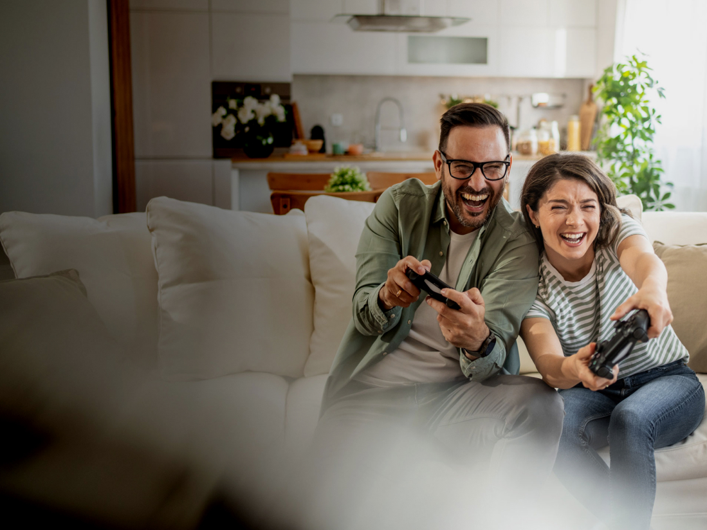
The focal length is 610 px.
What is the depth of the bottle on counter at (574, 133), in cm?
458.2
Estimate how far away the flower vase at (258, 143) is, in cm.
396.5
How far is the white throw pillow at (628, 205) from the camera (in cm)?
166.3
